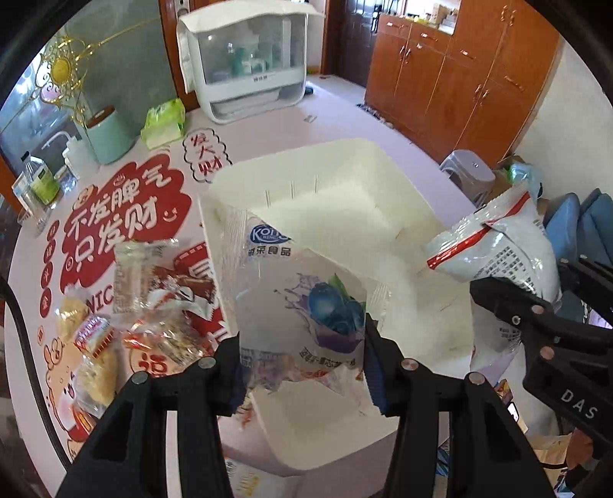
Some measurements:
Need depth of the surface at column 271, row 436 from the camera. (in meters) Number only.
0.137

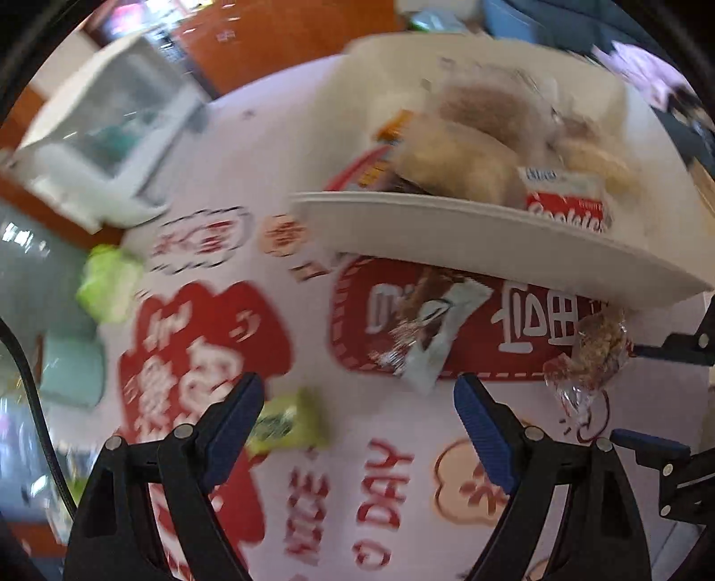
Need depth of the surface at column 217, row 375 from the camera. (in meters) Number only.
0.218

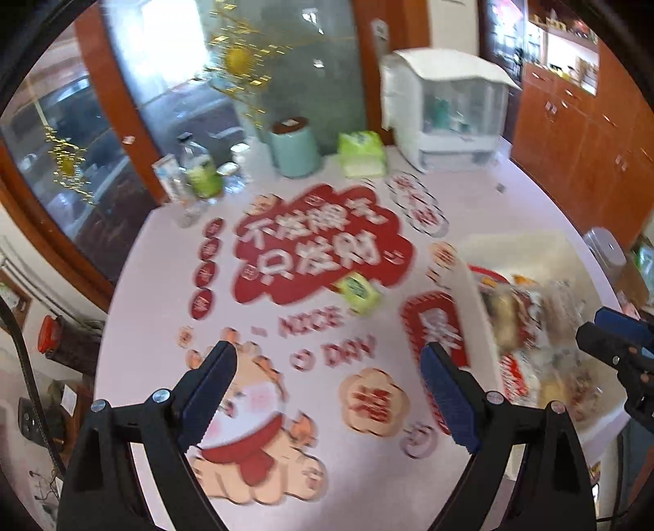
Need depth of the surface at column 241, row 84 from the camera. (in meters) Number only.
0.460

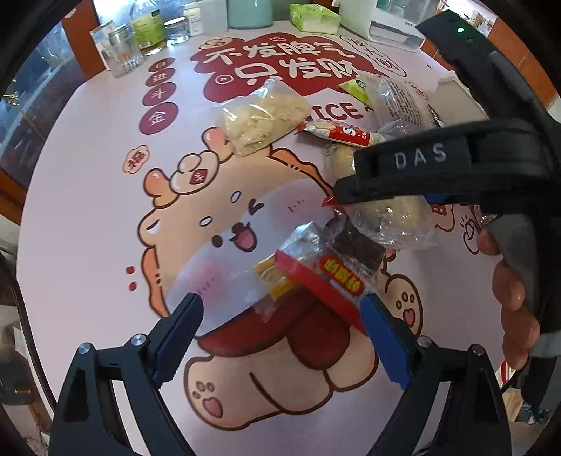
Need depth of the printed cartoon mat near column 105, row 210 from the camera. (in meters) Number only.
0.166

